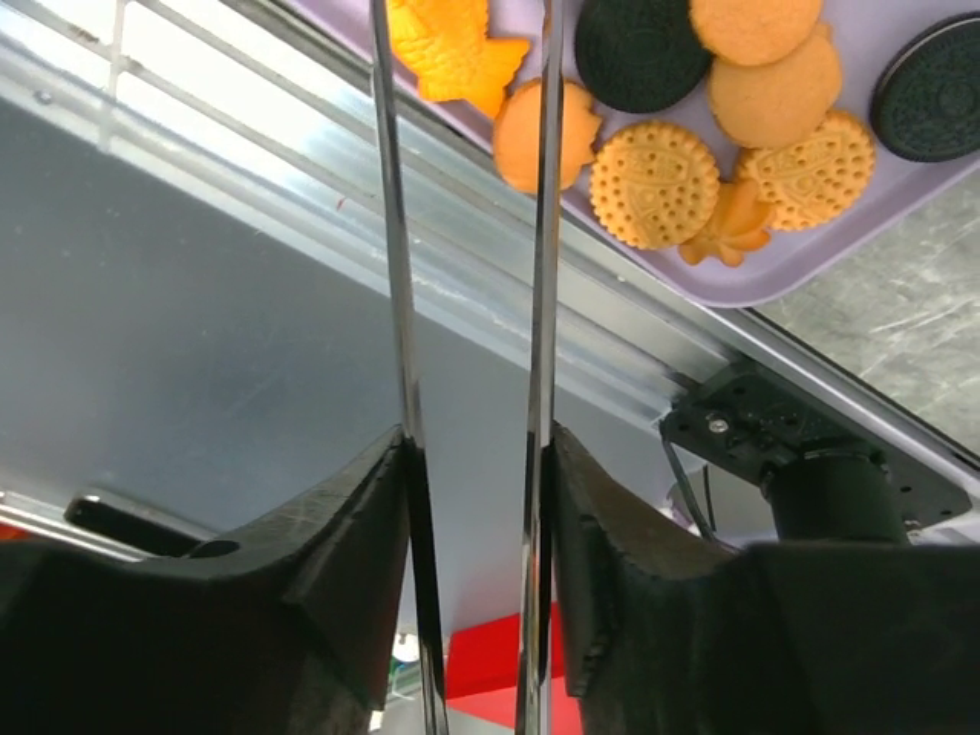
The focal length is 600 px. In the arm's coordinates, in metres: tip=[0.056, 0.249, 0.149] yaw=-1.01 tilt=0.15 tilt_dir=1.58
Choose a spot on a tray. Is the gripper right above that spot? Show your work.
Tray: pixel (873, 31)
Spot straight below the gripper: (529, 197)
Offset right in the picture ≈ 0.109 m
Offset up in the picture ≈ 0.055 m
Picture right, in the arm's axes = (cos(yaw), sin(yaw)) = (cos(-1.01), sin(-1.01)) = (0.532, -0.847)
Picture up, in the arm's axes = (-sin(yaw), cos(yaw)) = (0.847, 0.532)
Move = offset right · picture right + offset up · picture up = 0.109 · (0.532, -0.847) + 0.055 · (0.847, 0.532) = (0.105, -0.063) m
New position = tip + move = (0.056, 0.249) + (0.105, -0.063) = (0.161, 0.186) m
Distance to move = √(0.105² + (-0.063)²) = 0.122 m
Lined up (within 0.02 m)? 0.122 ≥ 0.02, so no
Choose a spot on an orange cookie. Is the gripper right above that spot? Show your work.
Orange cookie: pixel (770, 106)
Spot straight below the gripper: (529, 197)
Offset right in the picture ≈ 0.079 m
Offset up in the picture ≈ 0.038 m
Picture right, in the arm's axes = (cos(yaw), sin(yaw)) = (cos(-1.01), sin(-1.01)) = (0.532, -0.847)
Picture up, in the arm's axes = (-sin(yaw), cos(yaw)) = (0.847, 0.532)
Move = offset right · picture right + offset up · picture up = 0.079 · (0.532, -0.847) + 0.038 · (0.847, 0.532) = (0.074, -0.047) m
New position = tip + move = (0.056, 0.249) + (0.074, -0.047) = (0.130, 0.202) m
Distance to move = √(0.074² + (-0.047)²) = 0.088 m
Lined up (within 0.02 m)? 0.088 ≥ 0.02, so no
